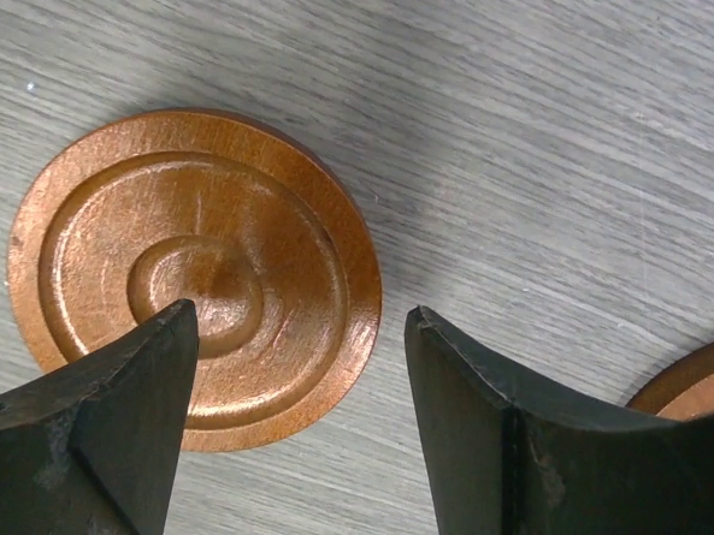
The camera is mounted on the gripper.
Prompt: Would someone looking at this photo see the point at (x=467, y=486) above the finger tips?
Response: nope

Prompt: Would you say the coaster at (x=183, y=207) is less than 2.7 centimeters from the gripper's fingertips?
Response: nope

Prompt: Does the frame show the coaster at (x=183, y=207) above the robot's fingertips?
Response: yep

